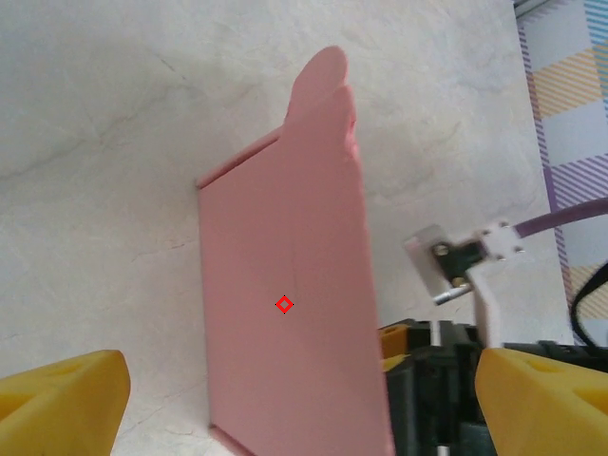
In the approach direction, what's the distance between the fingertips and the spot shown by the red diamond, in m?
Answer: Around 0.059 meters to go.
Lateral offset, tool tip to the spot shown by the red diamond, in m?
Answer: 0.007 meters left, more or less.
